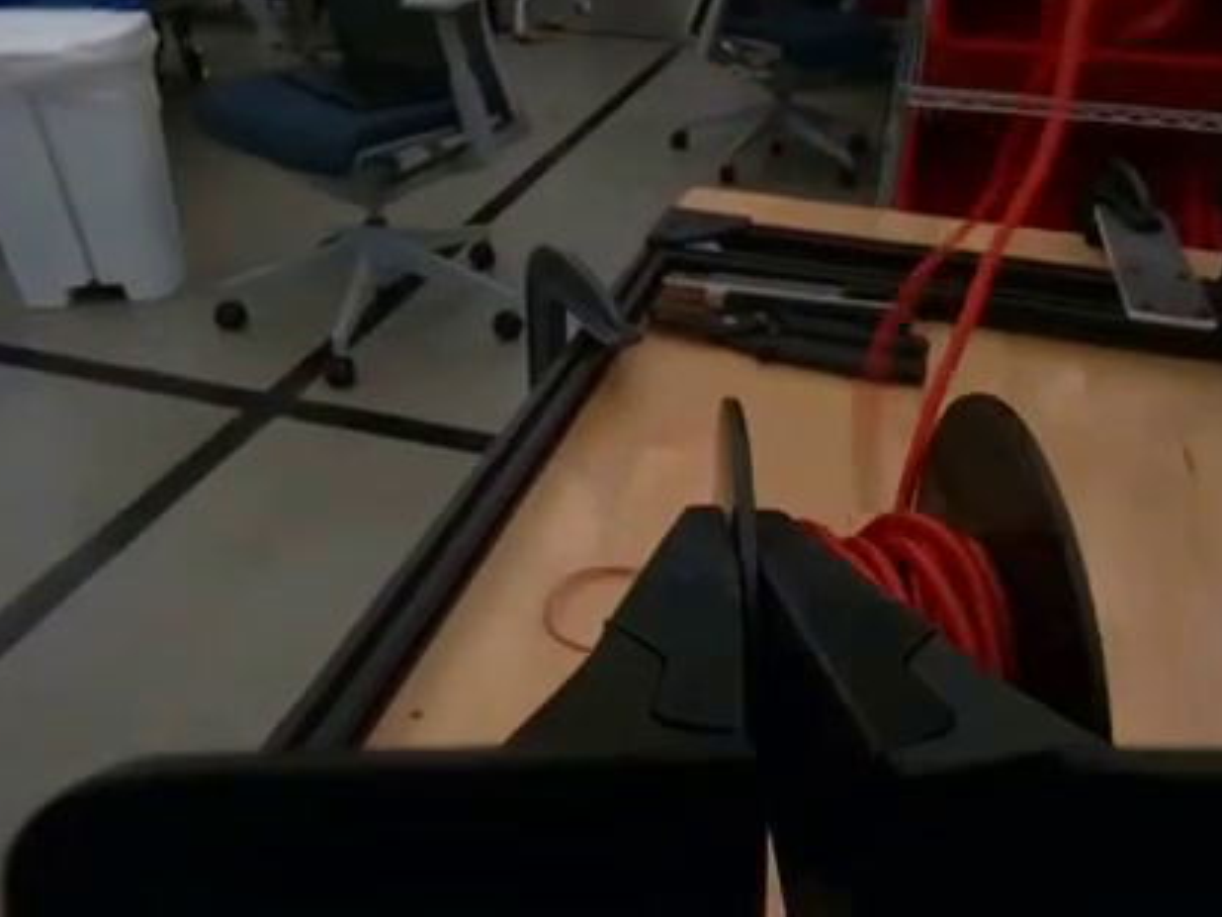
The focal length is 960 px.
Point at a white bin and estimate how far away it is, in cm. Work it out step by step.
Position in the image: (63, 132)
Opposite edges: (28, 6), (63, 307)
Size in the image = √((63 - 28)² + (307 - 6)²) = 303 px
Physical size ≈ 66.0 cm
Distance = focal length · physical size / size in the image = 960 · 66.0 / 303 = 209.1 cm
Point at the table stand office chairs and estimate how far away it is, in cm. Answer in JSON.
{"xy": [381, 102], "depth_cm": 190.5}
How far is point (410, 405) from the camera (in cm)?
188.7
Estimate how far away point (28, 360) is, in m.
1.997
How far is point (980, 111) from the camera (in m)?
1.778
